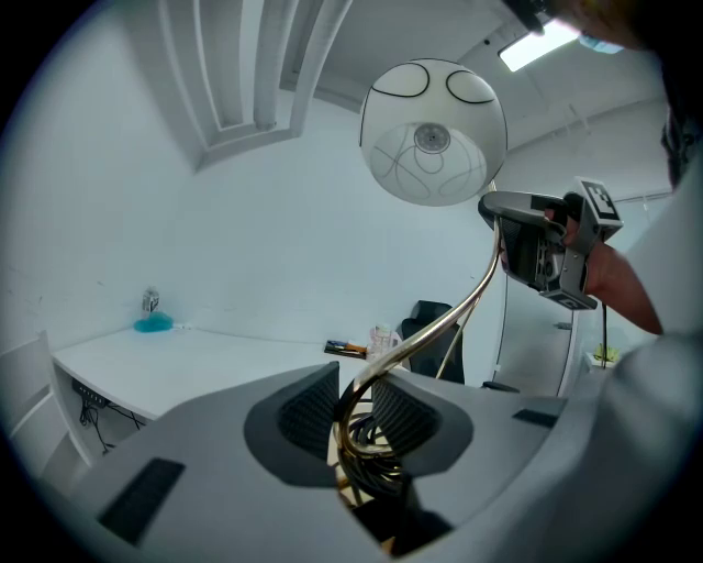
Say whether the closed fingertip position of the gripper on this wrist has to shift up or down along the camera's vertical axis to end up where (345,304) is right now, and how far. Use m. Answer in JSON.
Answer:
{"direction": "down", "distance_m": 0.067}

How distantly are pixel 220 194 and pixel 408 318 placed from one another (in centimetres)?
128.9

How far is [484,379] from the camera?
1482 mm

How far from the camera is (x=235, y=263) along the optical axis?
2.251ft

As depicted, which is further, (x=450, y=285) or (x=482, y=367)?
(x=482, y=367)

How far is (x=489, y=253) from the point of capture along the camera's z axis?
1459 mm

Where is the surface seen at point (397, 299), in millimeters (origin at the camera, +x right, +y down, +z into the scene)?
(274, 112, 999)

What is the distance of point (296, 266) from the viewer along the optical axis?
2.594 ft

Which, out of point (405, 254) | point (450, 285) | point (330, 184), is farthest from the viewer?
point (450, 285)

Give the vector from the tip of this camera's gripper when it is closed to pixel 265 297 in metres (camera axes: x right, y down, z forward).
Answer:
(-0.423, 0.023, 0.624)

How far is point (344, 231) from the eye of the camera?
0.887m

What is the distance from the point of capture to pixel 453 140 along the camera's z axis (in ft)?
0.515

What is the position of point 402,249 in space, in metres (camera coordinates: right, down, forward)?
(0.319, -0.207, 1.026)

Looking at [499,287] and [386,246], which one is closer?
[386,246]

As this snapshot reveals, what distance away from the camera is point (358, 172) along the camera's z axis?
0.932m

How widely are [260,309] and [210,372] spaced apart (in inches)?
15.49

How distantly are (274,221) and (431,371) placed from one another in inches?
47.49

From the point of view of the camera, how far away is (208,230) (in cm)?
63.5

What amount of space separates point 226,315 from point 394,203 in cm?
115.4

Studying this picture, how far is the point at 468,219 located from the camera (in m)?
1.332

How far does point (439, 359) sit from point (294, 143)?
158.1 centimetres

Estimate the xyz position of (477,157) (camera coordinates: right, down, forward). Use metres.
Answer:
(0.165, -0.164, 0.158)

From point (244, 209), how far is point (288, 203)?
0.735ft

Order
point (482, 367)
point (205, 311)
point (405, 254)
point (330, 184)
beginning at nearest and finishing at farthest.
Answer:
1. point (205, 311)
2. point (330, 184)
3. point (405, 254)
4. point (482, 367)

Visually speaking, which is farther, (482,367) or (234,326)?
(482,367)

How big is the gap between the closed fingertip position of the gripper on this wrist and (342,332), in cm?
79.0

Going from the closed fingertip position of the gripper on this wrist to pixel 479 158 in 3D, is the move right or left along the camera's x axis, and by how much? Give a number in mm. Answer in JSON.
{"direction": "right", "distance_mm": 160}
